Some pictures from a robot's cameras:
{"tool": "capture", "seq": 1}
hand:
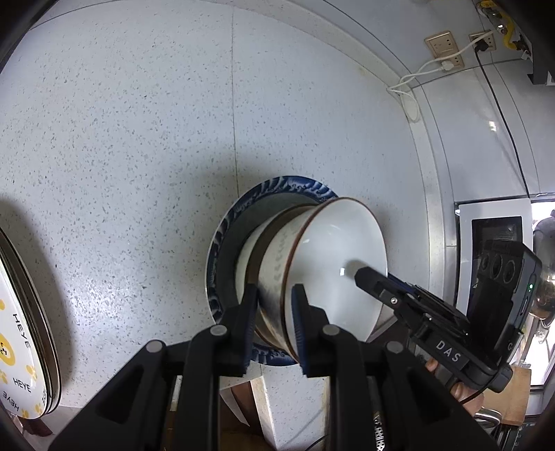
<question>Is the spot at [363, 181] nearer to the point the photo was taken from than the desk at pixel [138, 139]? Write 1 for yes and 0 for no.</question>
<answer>0</answer>
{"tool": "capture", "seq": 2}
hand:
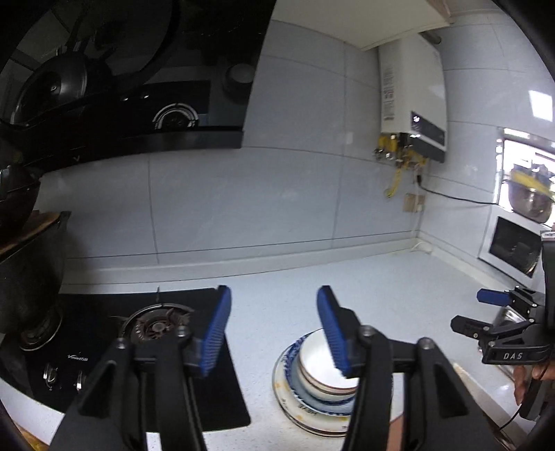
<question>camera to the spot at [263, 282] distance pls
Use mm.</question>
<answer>675 mm</answer>
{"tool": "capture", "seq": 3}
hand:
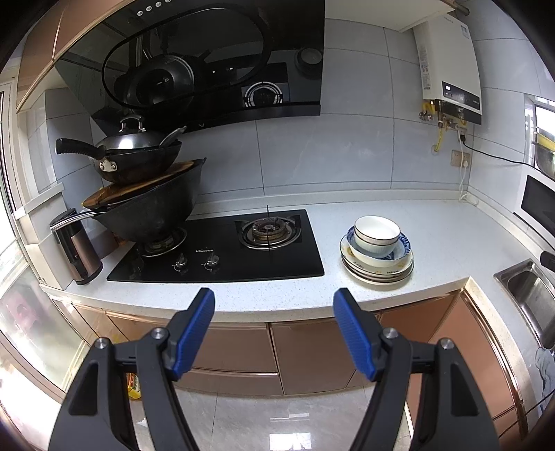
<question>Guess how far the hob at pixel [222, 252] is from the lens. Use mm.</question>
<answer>657 mm</answer>
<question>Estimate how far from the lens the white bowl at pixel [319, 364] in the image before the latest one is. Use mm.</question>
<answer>225 mm</answer>
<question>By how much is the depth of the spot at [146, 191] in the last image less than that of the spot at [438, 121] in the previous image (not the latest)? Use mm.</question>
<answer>95 mm</answer>
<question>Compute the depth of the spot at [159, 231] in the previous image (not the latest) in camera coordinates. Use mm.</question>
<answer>557 mm</answer>
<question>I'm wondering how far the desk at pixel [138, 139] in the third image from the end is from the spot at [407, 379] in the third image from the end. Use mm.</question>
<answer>271 mm</answer>
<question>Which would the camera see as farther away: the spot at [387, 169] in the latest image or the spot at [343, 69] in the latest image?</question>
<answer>the spot at [387, 169] in the latest image</answer>
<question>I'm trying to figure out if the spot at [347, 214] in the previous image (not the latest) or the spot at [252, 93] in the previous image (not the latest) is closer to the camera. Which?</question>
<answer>the spot at [252, 93] in the previous image (not the latest)</answer>
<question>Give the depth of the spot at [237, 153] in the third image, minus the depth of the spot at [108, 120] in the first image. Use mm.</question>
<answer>706 mm</answer>
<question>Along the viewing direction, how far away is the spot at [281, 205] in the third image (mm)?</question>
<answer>958 mm</answer>
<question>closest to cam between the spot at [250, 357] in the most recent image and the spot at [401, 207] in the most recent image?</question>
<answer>the spot at [250, 357] in the most recent image</answer>
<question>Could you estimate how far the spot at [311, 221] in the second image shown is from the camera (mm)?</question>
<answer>728 mm</answer>
